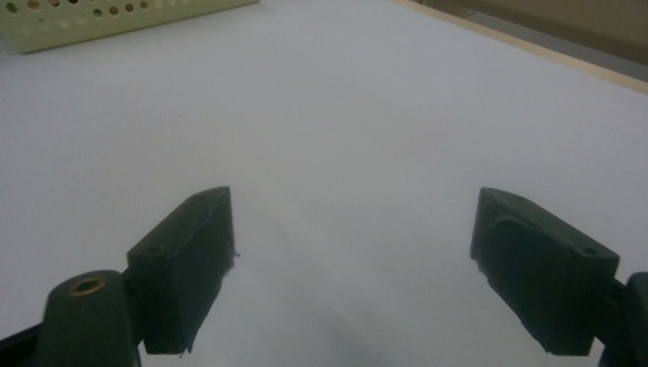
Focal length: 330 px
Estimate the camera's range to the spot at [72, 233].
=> I'd say 17.3 centimeters.
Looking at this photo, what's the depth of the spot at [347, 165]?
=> 22.3 centimeters from the camera.
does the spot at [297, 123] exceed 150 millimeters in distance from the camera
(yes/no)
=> yes
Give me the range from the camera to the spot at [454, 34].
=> About 40.0 centimeters from the camera.
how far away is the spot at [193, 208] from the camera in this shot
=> Maybe 8.2 centimeters.
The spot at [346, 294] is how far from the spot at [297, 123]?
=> Roughly 13.9 centimeters.
